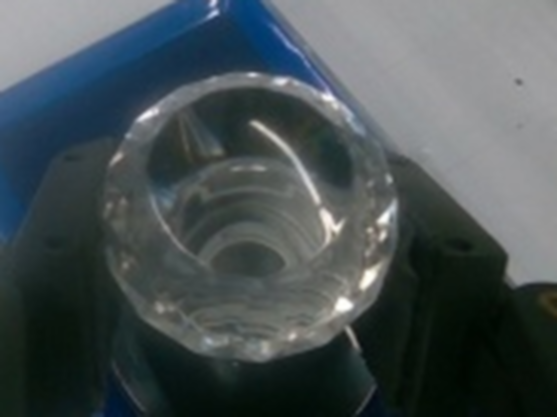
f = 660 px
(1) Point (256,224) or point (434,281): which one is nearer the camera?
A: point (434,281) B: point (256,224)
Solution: A
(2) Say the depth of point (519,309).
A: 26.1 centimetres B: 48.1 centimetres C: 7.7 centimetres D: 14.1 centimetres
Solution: C
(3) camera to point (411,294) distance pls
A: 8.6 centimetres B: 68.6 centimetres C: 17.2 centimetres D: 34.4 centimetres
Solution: A
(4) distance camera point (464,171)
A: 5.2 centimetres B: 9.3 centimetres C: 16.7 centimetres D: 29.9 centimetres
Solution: C
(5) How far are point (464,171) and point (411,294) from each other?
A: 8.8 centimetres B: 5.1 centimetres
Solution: A
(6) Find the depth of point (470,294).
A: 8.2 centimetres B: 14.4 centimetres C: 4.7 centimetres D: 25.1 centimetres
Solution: A
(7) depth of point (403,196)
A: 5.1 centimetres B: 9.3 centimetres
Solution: B
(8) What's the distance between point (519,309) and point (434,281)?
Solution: 1.0 centimetres.
